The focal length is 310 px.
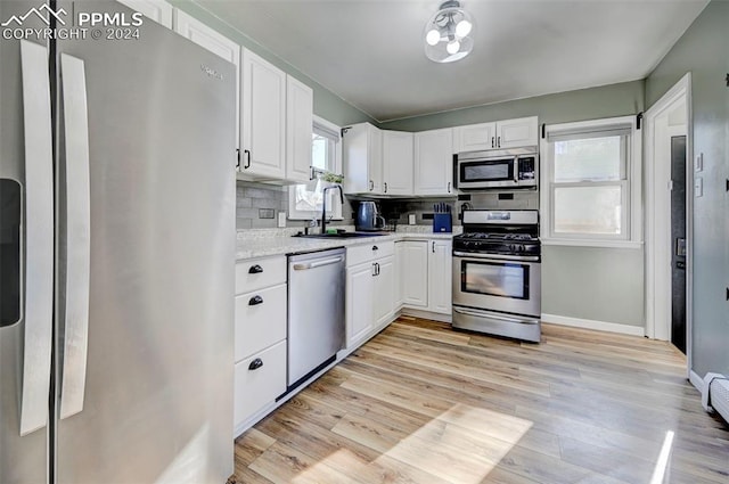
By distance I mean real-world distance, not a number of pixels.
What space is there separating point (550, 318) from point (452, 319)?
3.66 ft

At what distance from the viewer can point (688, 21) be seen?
2078 mm

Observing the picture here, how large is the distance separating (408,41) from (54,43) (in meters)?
2.19

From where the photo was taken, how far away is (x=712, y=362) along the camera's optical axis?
186cm

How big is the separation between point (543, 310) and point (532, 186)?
1354 millimetres

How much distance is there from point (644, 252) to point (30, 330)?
4.08 m

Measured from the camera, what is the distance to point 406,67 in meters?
2.73

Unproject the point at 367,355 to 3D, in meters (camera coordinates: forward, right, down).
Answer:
(2.53, 0.02, 0.93)

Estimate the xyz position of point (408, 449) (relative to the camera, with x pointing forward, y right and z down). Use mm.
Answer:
(1492, 210, 994)

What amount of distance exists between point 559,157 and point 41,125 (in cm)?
392

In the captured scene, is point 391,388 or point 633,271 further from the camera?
point 633,271

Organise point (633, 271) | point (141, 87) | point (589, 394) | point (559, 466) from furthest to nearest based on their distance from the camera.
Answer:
point (633, 271)
point (589, 394)
point (559, 466)
point (141, 87)

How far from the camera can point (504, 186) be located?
10.6ft

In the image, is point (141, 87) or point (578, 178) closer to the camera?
point (141, 87)

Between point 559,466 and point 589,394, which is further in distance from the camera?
point 589,394

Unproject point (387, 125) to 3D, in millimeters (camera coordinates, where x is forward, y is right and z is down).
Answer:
(4215, 316, -1574)

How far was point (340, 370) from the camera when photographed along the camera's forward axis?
2277 millimetres

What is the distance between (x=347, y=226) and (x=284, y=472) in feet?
8.41

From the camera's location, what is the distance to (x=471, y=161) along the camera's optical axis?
3367 millimetres

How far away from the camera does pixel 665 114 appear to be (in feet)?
8.81

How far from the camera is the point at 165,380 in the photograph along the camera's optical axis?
964 millimetres

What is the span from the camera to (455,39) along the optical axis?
1926mm

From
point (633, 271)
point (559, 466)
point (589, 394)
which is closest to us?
point (559, 466)
